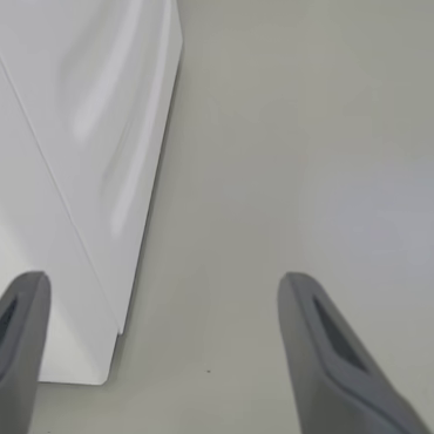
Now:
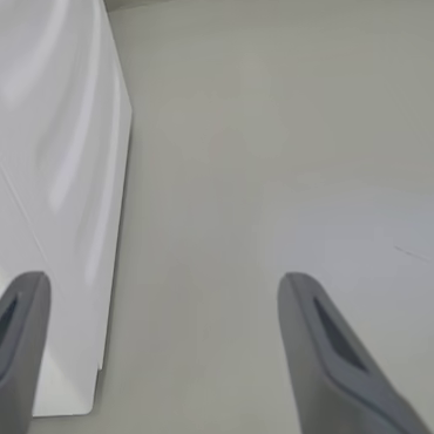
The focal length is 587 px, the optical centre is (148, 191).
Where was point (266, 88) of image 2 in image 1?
[339, 27]
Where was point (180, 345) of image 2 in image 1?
[216, 316]
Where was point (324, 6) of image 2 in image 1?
out of view
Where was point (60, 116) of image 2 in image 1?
[96, 30]
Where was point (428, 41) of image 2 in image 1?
out of view
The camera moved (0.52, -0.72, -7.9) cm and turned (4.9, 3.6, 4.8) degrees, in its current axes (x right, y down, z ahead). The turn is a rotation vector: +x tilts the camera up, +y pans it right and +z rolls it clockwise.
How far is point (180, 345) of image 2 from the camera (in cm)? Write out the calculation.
Match in image 1: (216, 316)
Lens distortion: small
Without the rotation = (216, 316) rotated by (-4.9, -3.6, -4.8) degrees = (192, 364)
Parallax in y = 364 − 345 = 19 px
Pixels from centre = 364 − 191 = 173 px
Depth = (focal length × move down − pixels from centre × move ahead) ÷ parallax = (587 × (-0.72) − 173 × (-7.9)) ÷ 19 = (-422.64 − (-1366.7)) ÷ 19 = 944.06 ÷ 19 = 49.7 cm
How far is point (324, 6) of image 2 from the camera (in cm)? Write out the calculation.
Match in image 1: out of view, so can't triangulate
Depth by eye ≈ 87.0 cm
